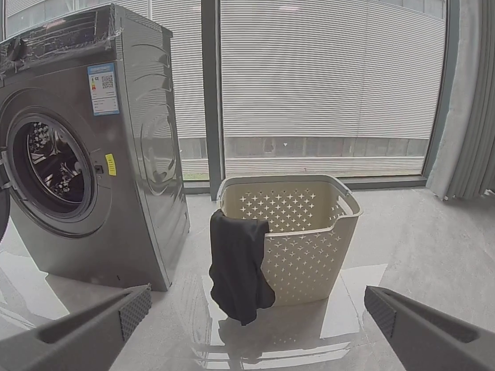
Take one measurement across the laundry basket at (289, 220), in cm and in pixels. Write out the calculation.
Real span ≈ 41.3 cm
Edge pixels: (287, 174), (293, 304)
Apparent span = √((293 - 287)² + (304 - 174)²) = 130 px
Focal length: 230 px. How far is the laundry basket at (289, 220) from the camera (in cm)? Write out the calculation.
Depth = focal length × real span / apparent span = 230 × 41.3 / 130 = 73.1 cm
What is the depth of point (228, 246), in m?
0.506
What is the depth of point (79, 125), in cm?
46.0
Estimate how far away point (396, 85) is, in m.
1.207
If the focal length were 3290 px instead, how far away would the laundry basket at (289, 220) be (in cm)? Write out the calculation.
Depth = focal length × real span / apparent span = 3290 × 41.3 / 130 = 1045.2 cm
